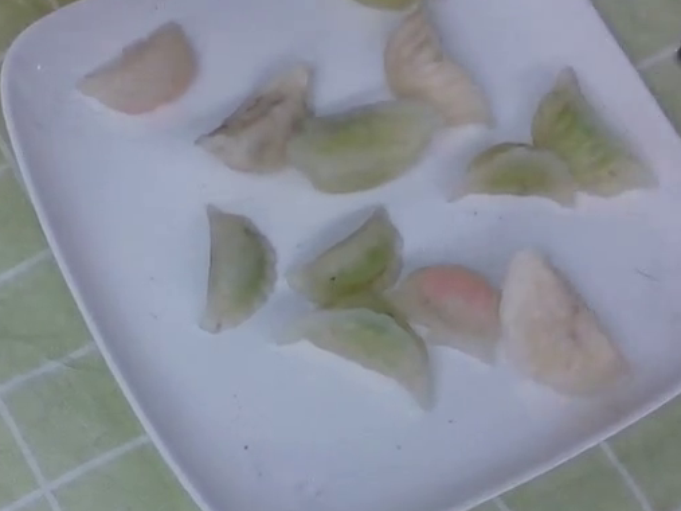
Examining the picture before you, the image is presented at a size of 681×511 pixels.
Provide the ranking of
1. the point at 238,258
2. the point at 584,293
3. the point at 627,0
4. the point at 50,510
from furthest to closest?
the point at 627,0 → the point at 584,293 → the point at 238,258 → the point at 50,510

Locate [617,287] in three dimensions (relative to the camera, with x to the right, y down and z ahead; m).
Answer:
(0.105, 0.013, 0.482)

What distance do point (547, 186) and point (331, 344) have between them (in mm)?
108

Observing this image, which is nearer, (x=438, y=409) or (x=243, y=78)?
(x=438, y=409)

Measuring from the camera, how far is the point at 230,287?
0.442 meters

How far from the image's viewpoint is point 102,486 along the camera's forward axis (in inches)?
16.54

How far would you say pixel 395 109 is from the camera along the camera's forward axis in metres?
0.478

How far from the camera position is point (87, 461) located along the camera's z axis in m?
0.422

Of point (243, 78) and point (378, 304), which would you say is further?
point (243, 78)

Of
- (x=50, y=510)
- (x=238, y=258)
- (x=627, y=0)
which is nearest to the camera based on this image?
(x=50, y=510)

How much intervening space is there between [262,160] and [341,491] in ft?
0.409

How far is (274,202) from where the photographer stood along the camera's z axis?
0.465 metres

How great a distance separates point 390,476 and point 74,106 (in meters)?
0.183

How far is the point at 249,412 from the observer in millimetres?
435

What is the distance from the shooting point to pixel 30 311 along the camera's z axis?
1.440ft

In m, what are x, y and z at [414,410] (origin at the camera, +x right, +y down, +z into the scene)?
(0.027, 0.057, 0.448)

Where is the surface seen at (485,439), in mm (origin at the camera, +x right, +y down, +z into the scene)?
(53, 67, 450)

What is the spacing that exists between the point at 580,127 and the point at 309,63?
0.107 meters

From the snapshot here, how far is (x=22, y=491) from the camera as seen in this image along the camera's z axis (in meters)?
0.414

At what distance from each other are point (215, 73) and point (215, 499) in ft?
0.563

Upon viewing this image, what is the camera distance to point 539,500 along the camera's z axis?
452mm

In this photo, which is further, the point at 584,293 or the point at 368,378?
the point at 584,293

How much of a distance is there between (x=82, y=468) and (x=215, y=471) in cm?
4.8
